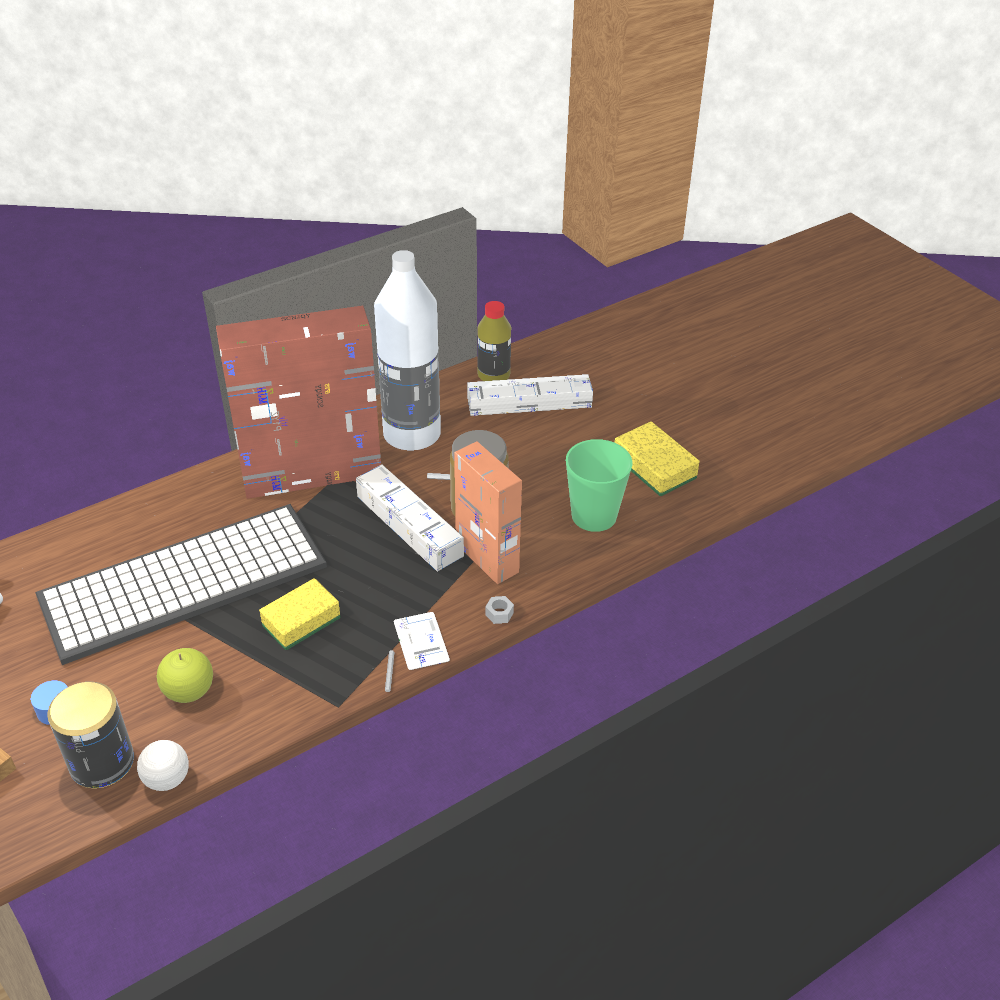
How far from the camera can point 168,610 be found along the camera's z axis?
157.2 cm

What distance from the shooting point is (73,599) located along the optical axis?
158.4 cm

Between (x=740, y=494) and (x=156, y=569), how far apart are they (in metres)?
0.83

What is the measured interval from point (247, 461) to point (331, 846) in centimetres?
100.6

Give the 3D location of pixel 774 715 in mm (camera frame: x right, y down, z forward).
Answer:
(307, 241, 1361)

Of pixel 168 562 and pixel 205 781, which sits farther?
pixel 168 562

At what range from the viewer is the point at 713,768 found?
4.436 feet

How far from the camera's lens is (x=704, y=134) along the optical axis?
3781mm

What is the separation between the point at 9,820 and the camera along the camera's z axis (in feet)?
4.48

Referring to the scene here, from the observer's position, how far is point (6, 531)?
9.895 feet

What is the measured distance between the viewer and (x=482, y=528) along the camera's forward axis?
159.9cm

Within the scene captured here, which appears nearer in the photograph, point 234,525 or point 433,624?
point 433,624

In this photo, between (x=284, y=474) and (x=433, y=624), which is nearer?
(x=433, y=624)

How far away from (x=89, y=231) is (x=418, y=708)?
7.470ft

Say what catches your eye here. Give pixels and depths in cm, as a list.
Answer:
- box (410, 517): 167.1 cm

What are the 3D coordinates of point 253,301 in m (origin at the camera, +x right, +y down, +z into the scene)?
(-0.559, -0.450, 2.758)

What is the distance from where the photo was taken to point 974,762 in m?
1.95

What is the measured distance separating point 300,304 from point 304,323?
1260mm
